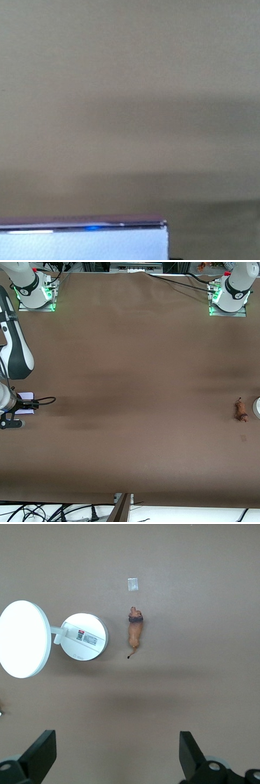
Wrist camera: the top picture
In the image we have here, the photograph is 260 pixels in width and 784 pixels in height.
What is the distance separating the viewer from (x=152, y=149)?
0.899ft

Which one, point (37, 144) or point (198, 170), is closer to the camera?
point (37, 144)

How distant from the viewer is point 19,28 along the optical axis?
0.801ft

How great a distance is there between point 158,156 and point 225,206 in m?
0.074

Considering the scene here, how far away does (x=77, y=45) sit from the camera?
0.252 m

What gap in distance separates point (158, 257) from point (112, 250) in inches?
0.73

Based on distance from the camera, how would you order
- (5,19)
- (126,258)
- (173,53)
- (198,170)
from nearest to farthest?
(126,258)
(5,19)
(173,53)
(198,170)

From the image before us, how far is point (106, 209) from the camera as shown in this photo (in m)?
0.279

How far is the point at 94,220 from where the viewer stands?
0.458 ft

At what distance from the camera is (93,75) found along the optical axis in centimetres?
25.7

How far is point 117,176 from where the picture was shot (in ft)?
0.900

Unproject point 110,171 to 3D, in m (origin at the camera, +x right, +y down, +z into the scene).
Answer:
(-0.016, 0.034, 0.273)

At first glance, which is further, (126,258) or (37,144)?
(37,144)

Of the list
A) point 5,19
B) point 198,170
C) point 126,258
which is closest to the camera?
point 126,258

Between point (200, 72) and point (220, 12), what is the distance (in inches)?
1.79

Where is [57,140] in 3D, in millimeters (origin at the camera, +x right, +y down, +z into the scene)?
(-57, 8, 263)

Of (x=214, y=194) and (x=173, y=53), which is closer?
(x=173, y=53)

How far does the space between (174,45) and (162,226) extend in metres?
0.163

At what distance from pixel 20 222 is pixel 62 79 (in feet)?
0.461

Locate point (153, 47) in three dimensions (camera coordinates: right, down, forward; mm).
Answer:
(17, -62, 259)

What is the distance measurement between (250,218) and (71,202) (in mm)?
155

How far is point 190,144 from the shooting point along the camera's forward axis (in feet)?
0.910

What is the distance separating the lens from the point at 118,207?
0.280 metres
